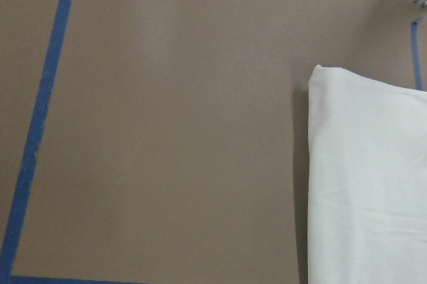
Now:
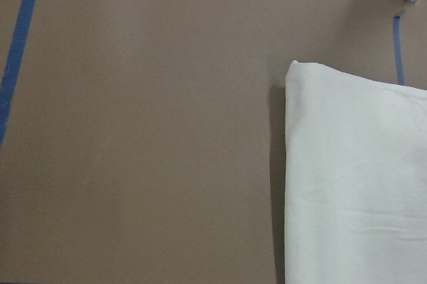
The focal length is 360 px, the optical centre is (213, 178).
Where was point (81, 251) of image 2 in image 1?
[115, 248]
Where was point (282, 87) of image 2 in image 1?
[305, 91]
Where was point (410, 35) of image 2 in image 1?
out of view
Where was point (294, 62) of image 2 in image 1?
[318, 66]
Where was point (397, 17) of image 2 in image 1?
[415, 23]
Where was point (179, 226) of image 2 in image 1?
[207, 225]
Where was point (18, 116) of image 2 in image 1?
[55, 118]
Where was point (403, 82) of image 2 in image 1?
[421, 87]
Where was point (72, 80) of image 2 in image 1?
[105, 83]
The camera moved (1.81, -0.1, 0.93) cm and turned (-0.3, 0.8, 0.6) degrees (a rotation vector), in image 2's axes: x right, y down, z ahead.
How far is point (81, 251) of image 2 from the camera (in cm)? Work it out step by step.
In image 1: (115, 248)
Lens distortion: small
Without the rotation = (115, 248) rotated by (0.3, -0.8, -0.6) degrees = (110, 247)
Shift in x = 110 − 81 = 29 px
Pixels from centre = 110 − 213 = -103 px
Depth = (focal length × move right − pixels from centre × move ahead) / shift = (360 × 1.81 − (-103) × 0.93) / 29 = (651.6 − (-95.79)) / 29 = 747.39 / 29 = 25.8 cm
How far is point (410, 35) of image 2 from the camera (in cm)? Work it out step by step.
In image 1: out of view, so can't triangulate
Depth ≈ 44.9 cm
